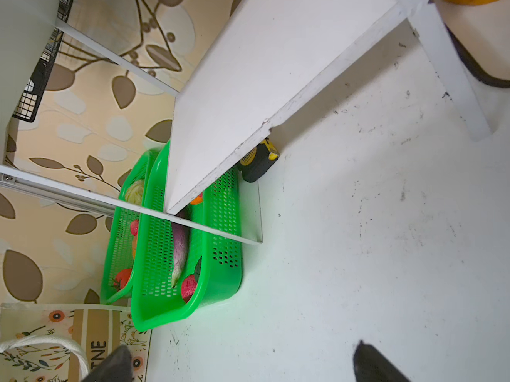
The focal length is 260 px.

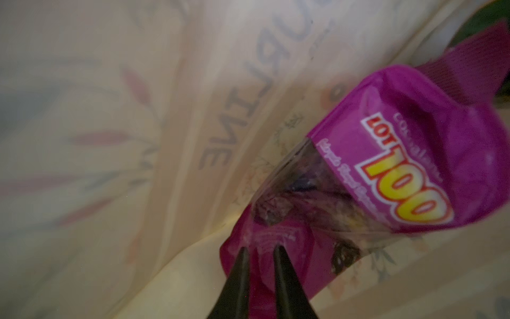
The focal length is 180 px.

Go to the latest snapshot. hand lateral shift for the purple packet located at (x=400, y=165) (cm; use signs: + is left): -6
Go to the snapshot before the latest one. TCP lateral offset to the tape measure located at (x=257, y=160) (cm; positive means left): -3
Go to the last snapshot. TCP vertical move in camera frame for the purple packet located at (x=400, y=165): up
